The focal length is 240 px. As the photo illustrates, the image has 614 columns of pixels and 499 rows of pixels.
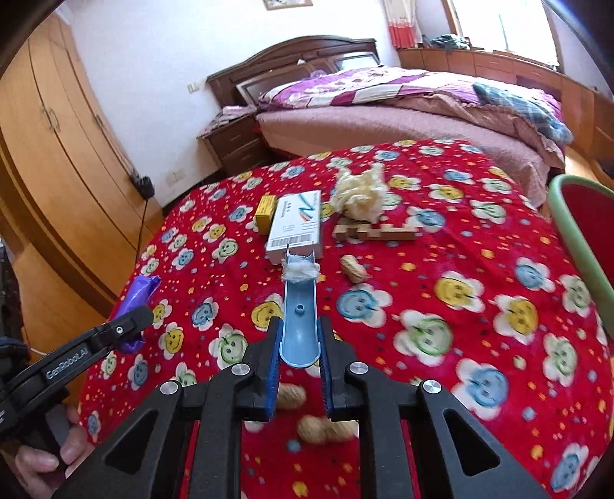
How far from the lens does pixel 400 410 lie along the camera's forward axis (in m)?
0.061

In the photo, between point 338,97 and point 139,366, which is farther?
point 338,97

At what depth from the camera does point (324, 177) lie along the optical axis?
1.032 ft

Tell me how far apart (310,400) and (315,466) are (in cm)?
4.4

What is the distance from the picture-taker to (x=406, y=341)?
13.5 centimetres

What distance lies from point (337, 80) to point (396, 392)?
2.183 metres

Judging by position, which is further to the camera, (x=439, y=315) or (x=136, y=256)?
(x=136, y=256)

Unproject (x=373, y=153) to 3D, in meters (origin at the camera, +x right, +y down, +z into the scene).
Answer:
(0.111, -0.169, 0.329)

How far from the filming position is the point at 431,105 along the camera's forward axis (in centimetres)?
65.5

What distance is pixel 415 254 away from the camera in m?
0.180

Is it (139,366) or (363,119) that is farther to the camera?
(363,119)

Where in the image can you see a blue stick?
[299, 307]

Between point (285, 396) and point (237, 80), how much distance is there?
2.299 m

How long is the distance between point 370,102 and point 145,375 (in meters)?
1.306

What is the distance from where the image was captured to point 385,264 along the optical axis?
183 millimetres

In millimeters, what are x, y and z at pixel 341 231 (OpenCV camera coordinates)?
(36, -29, 215)

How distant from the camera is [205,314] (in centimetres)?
20.8

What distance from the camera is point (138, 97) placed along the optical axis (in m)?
1.240
